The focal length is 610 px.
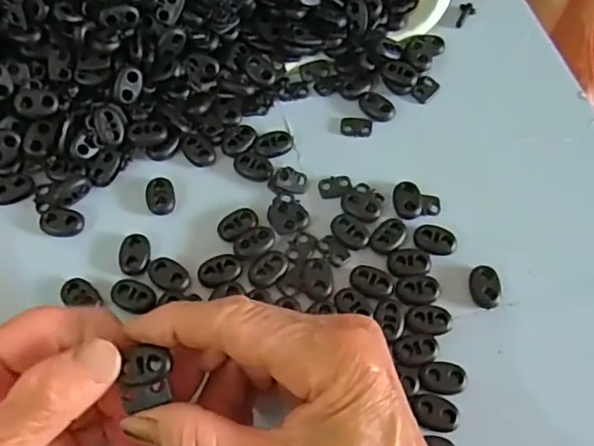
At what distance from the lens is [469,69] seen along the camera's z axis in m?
0.373

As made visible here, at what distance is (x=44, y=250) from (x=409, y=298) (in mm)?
186

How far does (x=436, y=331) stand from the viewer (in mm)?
292

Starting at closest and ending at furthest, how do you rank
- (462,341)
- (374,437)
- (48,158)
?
(374,437), (462,341), (48,158)

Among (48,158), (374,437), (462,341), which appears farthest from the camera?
(48,158)

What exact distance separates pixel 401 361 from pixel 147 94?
19.7 cm

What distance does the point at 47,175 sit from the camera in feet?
1.079

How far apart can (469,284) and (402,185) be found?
2.49 inches

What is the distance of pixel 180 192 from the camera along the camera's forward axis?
1.082 feet

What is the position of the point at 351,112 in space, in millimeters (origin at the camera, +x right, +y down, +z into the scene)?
(32, -64, 357)

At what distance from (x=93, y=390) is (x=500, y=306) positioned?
0.637 ft

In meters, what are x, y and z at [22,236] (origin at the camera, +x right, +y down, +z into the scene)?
(-0.141, 0.007, 0.317)

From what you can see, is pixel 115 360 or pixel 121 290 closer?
pixel 115 360

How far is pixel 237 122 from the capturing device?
0.349m

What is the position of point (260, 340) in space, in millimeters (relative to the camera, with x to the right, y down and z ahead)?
(-12, 40, 210)

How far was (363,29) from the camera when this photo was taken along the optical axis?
36.0 centimetres

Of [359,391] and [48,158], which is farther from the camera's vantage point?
[48,158]

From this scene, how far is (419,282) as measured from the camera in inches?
11.93

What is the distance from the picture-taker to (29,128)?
32.5 cm

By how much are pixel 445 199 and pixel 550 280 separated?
0.220ft

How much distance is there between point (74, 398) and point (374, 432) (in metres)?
0.100

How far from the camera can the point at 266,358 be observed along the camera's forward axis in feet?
0.688

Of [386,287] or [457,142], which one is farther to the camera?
[457,142]
